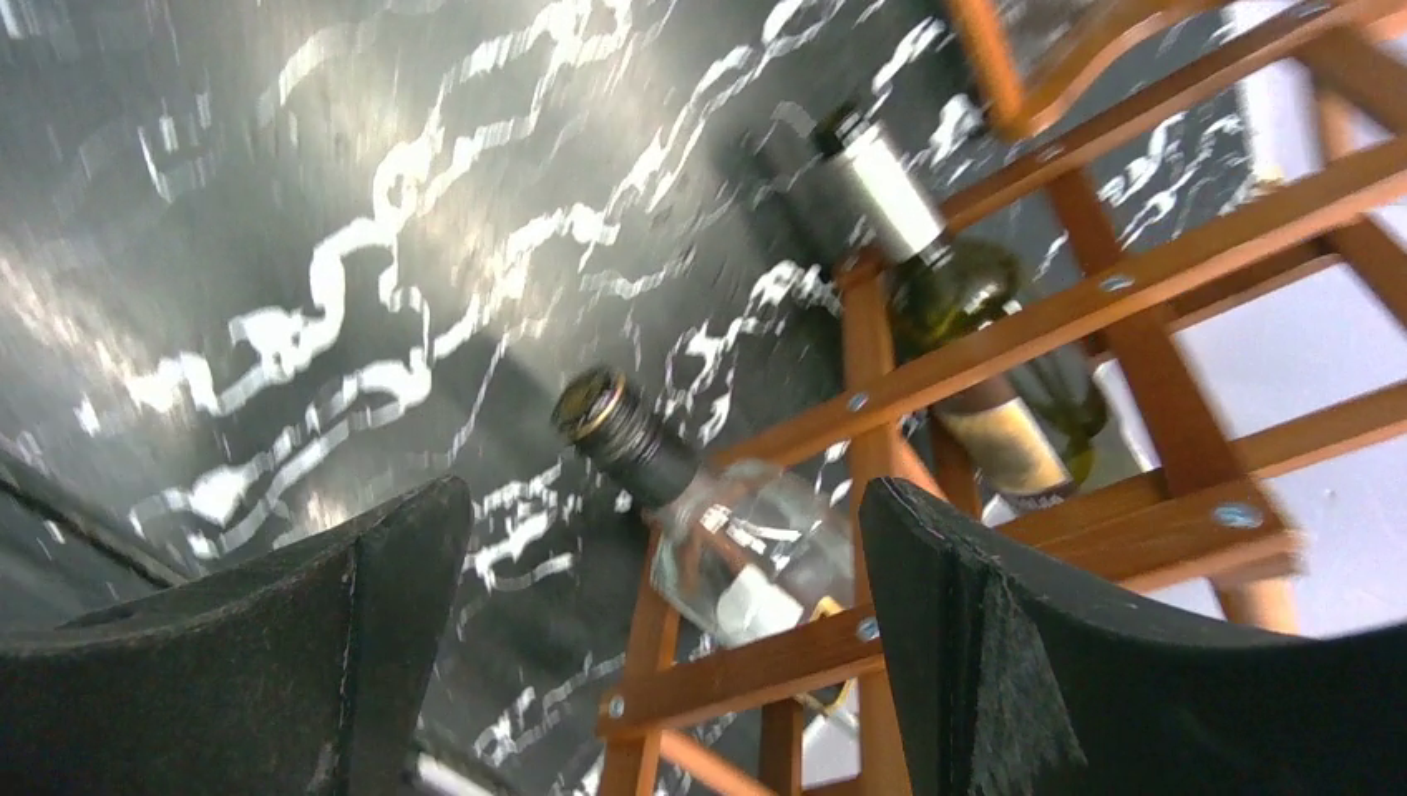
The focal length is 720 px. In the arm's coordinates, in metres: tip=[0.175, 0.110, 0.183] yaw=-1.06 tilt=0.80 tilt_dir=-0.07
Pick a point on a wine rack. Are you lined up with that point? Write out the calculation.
Wine rack: pixel (1185, 523)
Where the gripper would land, going straight down: (469, 365)
Offset right in the image: about 0.136 m
Offset up in the image: about -0.022 m
Image right, in the arm's axes = (cos(yaw), sin(yaw)) = (cos(-1.06), sin(-1.06)) = (0.489, -0.872)
Image up, in the arm's axes = (-sin(yaw), cos(yaw)) = (0.872, 0.489)
Move = offset right * image right + offset up * image up = 0.136 * (0.489, -0.872) + (-0.022) * (0.872, 0.489) = (0.047, -0.129) m
New position = tip + move = (0.175, 0.110) + (0.047, -0.129) = (0.222, -0.019) m
Distance to move = sqrt(0.047^2 + (-0.129)^2) = 0.137 m
Lined up (within 0.02 m)? 0.137 >= 0.02, so no
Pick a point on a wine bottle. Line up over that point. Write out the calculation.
Wine bottle: pixel (754, 564)
Where the gripper would land, going straight down: (469, 365)
Offset right in the image: about 0.071 m
Offset up in the image: about -0.063 m
Image right, in the arm's axes = (cos(yaw), sin(yaw)) = (cos(-1.06), sin(-1.06)) = (0.489, -0.872)
Image up, in the arm's axes = (-sin(yaw), cos(yaw)) = (0.872, 0.489)
Move = offset right * image right + offset up * image up = 0.071 * (0.489, -0.872) + (-0.063) * (0.872, 0.489) = (-0.020, -0.093) m
New position = tip + move = (0.175, 0.110) + (-0.020, -0.093) = (0.155, 0.017) m
Distance to move = sqrt((-0.020)^2 + (-0.093)^2) = 0.095 m
Already lined up (within 0.02 m)? 0.095 >= 0.02, so no
